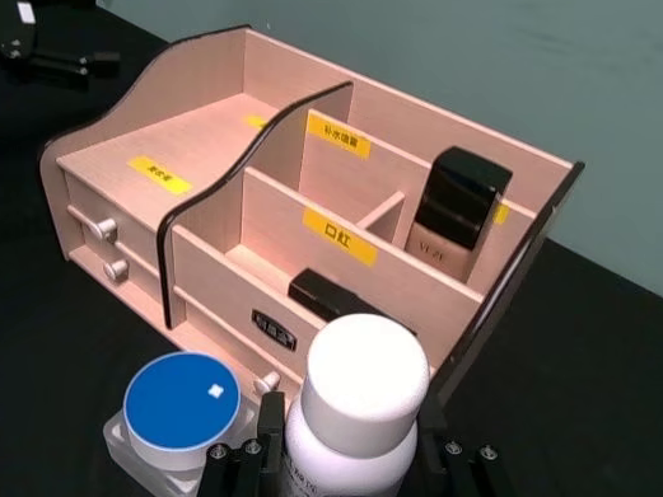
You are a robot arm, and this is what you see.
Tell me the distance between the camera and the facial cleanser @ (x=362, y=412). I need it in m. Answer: 0.125 meters
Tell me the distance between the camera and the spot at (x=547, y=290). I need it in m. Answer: 0.417 meters
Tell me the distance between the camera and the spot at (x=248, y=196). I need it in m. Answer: 0.311 meters
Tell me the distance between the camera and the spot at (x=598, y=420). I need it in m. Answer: 0.326 meters
